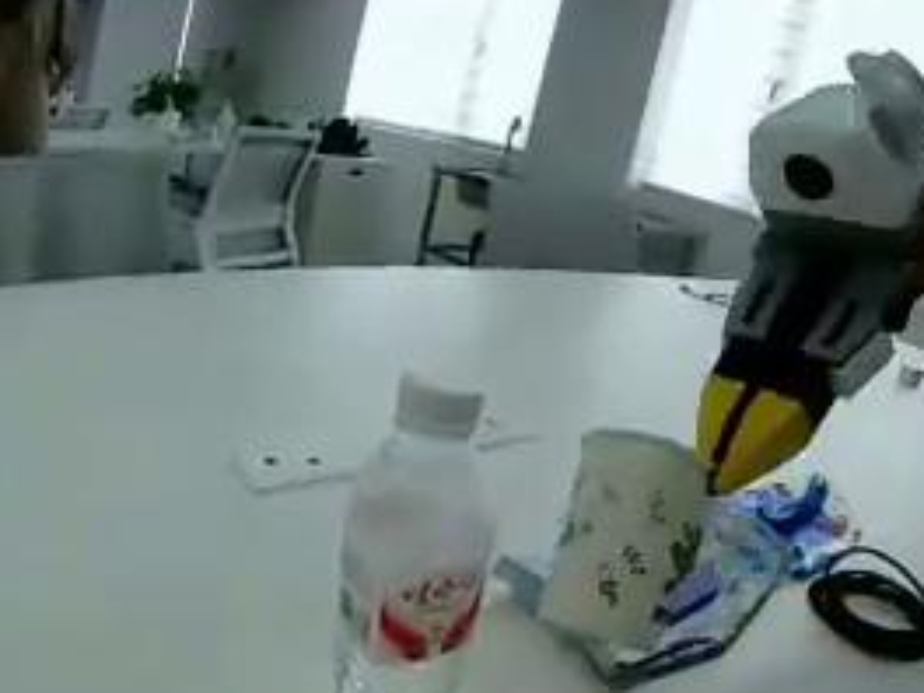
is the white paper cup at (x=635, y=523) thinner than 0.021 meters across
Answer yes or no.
No.

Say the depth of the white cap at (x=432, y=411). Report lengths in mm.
The camera is 261 millimeters from the white cap at (x=432, y=411).

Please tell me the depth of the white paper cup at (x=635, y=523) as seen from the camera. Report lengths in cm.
About 28.6 centimeters.

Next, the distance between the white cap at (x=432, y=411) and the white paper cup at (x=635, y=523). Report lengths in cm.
8.9 centimeters

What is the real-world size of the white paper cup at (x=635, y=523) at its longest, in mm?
I'd say 84 millimeters.

